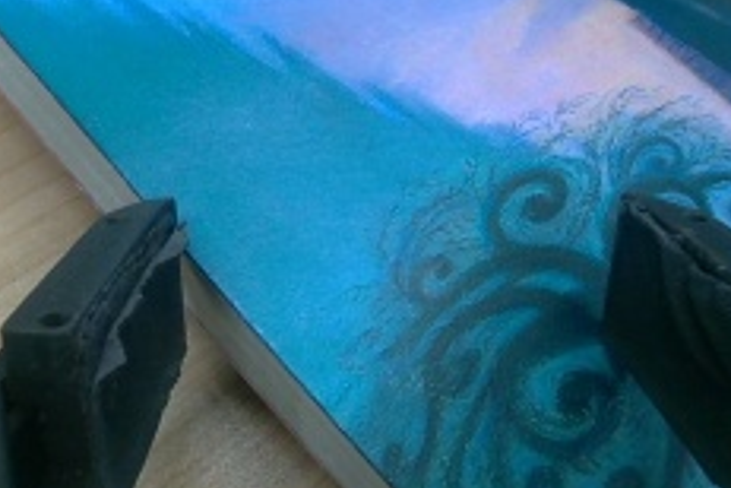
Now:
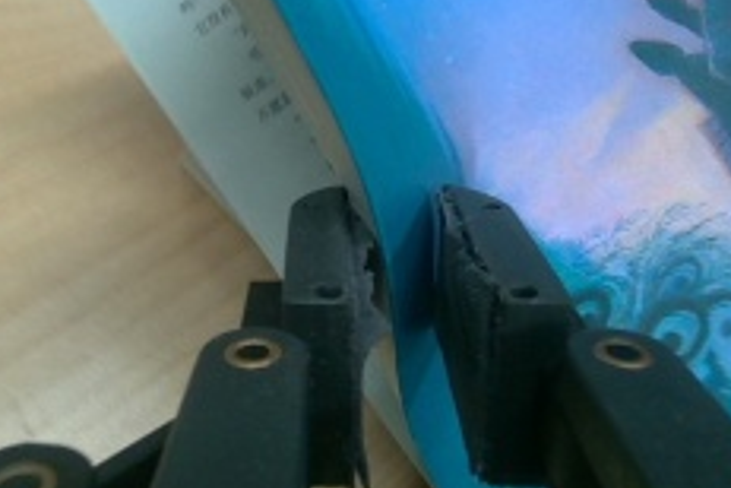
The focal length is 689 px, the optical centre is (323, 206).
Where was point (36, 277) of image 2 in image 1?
out of view
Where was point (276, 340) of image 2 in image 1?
on the gripper
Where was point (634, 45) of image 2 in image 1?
moved
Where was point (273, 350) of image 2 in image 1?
on the gripper
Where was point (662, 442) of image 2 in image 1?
on the gripper
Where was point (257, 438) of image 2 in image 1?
on the gripper
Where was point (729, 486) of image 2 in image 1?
on the gripper
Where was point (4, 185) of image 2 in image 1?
out of view
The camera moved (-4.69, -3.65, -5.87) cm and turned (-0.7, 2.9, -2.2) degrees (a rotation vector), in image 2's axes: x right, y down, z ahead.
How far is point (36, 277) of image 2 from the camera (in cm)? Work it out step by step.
In image 1: out of view, so can't triangulate
Depth: about 18.8 cm
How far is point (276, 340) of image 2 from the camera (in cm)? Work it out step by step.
In image 1: it moves with the camera, so can't triangulate
Depth: about 7.3 cm
